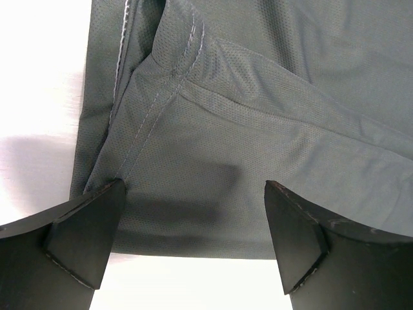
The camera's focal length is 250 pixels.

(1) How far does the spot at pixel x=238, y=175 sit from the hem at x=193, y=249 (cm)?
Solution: ~6.3 cm
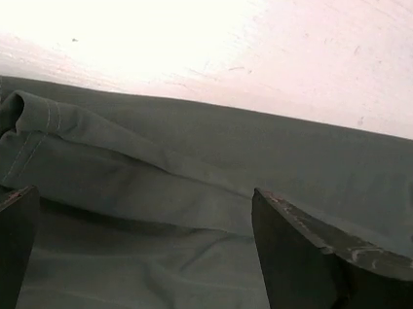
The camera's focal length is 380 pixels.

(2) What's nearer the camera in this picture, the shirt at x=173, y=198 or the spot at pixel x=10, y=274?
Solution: the spot at pixel x=10, y=274
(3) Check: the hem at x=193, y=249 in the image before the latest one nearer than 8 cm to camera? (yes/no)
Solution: no
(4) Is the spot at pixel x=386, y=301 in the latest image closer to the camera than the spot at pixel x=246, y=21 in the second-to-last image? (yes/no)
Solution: yes
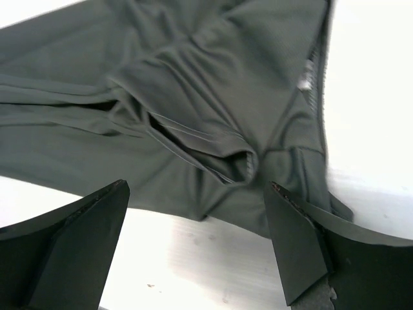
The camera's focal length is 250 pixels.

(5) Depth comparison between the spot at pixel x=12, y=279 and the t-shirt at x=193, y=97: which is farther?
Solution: the t-shirt at x=193, y=97
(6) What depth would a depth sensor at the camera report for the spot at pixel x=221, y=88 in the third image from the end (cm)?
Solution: ~14.3 cm
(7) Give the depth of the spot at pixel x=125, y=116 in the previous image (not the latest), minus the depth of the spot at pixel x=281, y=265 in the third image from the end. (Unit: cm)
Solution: 10.5 cm
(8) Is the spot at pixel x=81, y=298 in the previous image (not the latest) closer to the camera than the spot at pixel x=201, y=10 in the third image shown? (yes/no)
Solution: no
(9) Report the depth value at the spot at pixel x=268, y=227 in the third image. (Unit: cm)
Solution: ~19.2 cm
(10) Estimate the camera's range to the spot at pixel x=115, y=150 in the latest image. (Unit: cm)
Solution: ~24.1 cm
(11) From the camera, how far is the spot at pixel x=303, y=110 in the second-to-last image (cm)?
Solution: ~27.6 cm
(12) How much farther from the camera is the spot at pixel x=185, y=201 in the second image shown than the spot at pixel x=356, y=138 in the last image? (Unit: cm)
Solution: 8.0 cm
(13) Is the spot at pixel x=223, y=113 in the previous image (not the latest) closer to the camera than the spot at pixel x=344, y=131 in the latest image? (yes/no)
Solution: no
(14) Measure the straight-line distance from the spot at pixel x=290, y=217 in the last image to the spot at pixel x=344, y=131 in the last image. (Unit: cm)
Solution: ~10.4 cm
